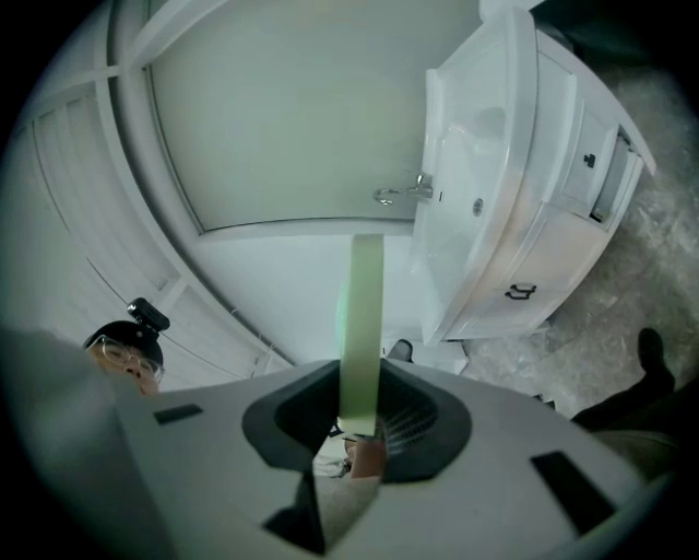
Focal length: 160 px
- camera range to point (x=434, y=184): 24 in
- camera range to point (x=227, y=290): 61 in
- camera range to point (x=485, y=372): 44 in
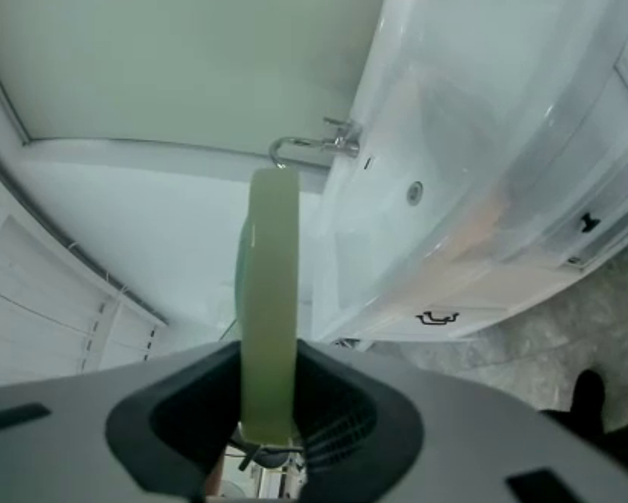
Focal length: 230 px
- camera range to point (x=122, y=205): 37 in
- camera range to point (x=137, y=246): 53 in
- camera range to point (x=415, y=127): 21 in
